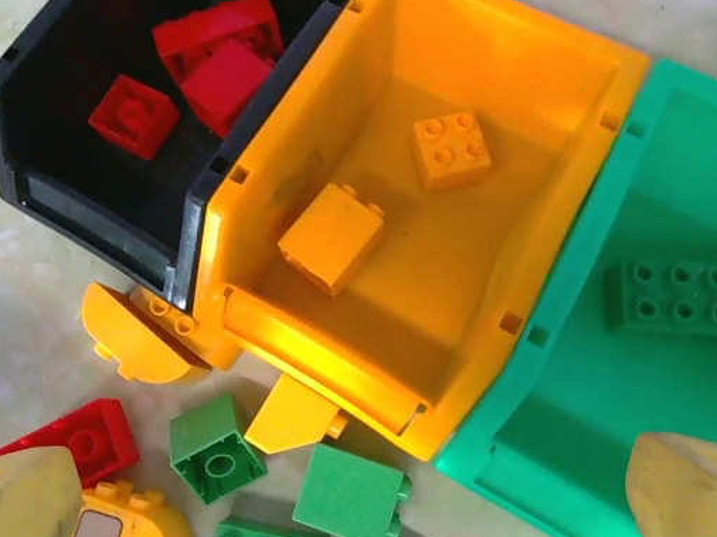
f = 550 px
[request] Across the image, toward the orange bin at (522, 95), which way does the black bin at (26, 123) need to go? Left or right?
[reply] Right
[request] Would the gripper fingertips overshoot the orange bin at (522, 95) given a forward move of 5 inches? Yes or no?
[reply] No
